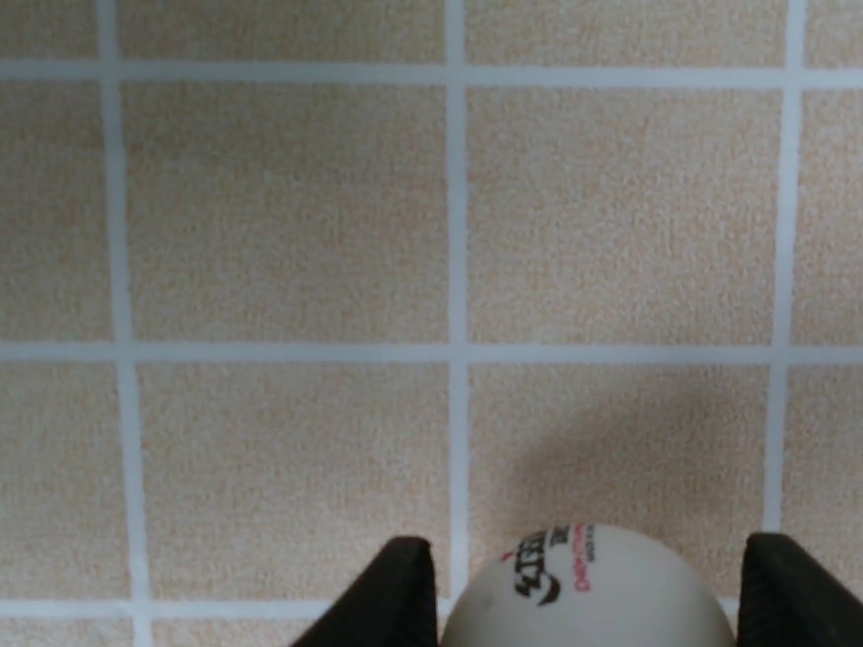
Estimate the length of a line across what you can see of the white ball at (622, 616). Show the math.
Real size ≈ 3.4 cm
Edge pixels: (450, 616), (725, 616)
Apparent size = 725 - 450 = 275 px
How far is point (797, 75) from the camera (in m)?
0.129
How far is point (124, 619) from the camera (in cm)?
13.7
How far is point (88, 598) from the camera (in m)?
0.136
